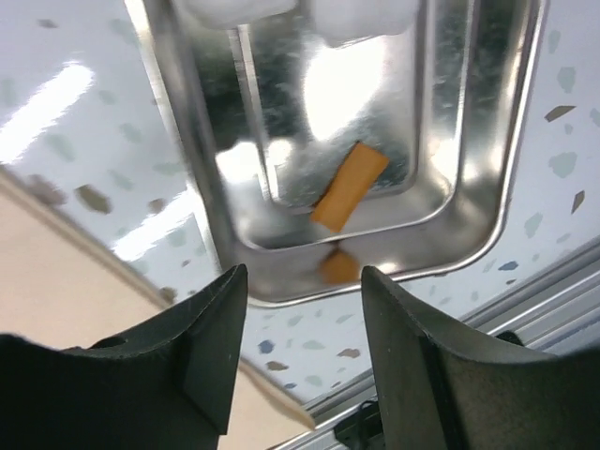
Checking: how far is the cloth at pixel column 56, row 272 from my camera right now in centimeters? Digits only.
22.1
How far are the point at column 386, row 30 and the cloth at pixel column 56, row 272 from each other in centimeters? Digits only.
22.7
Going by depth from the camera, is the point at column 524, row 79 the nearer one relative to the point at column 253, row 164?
Yep
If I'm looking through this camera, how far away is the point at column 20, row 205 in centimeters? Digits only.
19.7
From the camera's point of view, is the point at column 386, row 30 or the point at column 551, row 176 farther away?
point at column 551, row 176
